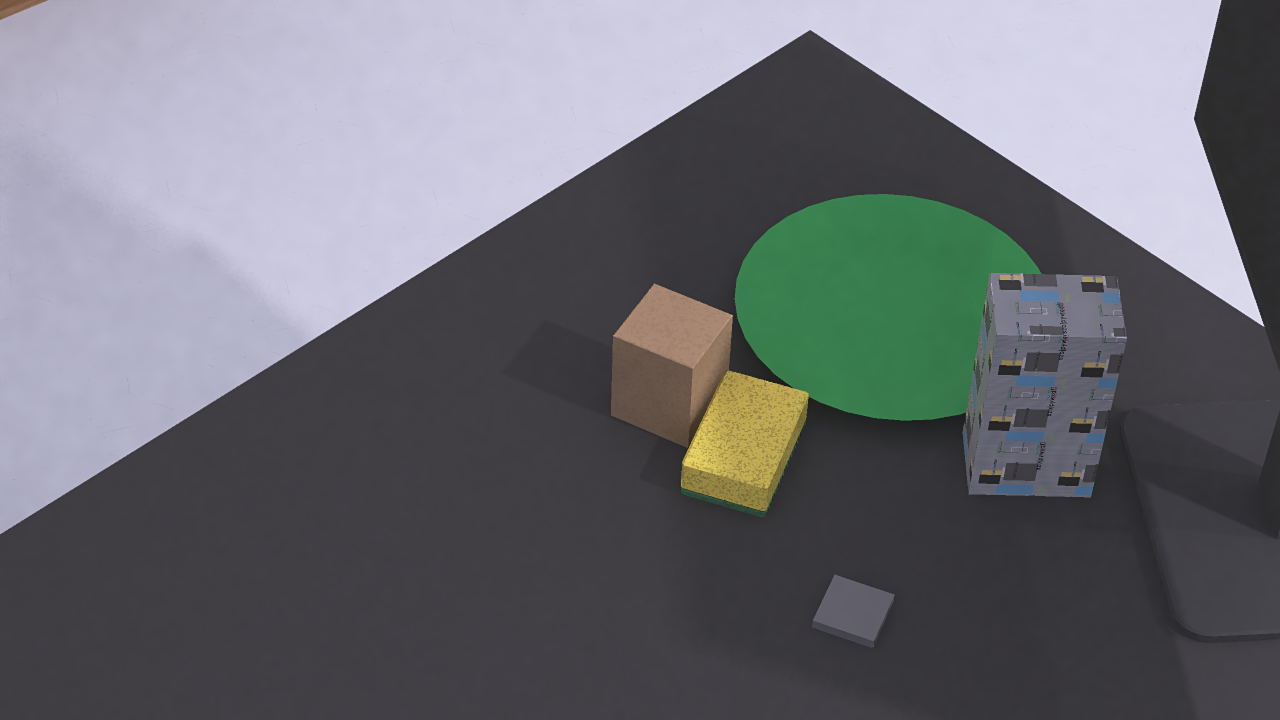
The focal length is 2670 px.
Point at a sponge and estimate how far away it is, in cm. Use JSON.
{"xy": [744, 443], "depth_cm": 194.8}
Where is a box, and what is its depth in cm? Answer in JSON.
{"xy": [1043, 384], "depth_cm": 187.9}
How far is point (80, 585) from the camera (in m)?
1.886
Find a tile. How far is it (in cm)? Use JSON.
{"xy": [853, 611], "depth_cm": 187.8}
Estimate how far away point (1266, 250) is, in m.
1.895
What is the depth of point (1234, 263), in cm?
336.0
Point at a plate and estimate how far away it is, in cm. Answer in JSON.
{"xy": [874, 302], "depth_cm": 209.6}
